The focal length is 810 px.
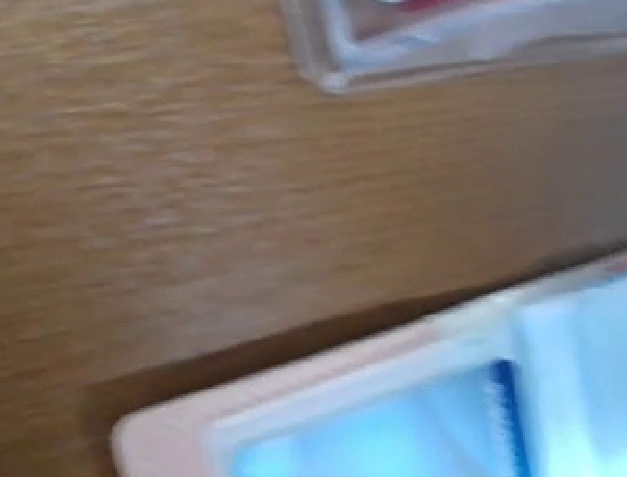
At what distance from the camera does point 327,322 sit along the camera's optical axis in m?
0.139

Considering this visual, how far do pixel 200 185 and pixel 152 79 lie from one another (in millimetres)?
19

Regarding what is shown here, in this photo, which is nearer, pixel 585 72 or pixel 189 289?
pixel 189 289

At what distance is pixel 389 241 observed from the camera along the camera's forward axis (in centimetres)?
14.3

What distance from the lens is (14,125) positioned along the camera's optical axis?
121 mm

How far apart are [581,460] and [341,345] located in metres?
0.057

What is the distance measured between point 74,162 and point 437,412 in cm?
7.6

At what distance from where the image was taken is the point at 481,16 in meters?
0.119

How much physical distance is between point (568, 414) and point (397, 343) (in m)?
0.041

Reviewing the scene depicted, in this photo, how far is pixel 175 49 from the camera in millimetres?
131

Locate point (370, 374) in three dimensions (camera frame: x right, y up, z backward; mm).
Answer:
(10, -23, -139)

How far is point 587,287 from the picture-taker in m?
0.157

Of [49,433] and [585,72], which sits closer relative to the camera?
[49,433]

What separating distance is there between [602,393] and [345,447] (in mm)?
57

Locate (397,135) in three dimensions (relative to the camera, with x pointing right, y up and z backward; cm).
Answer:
(1.5, 1.8, -14.5)

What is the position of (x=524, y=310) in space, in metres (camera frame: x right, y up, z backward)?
(0.040, -0.013, -0.150)

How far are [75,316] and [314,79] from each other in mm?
56

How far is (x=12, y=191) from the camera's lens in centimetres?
12.1

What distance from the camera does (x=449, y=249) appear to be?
14.7cm

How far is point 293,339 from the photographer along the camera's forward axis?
0.447 ft
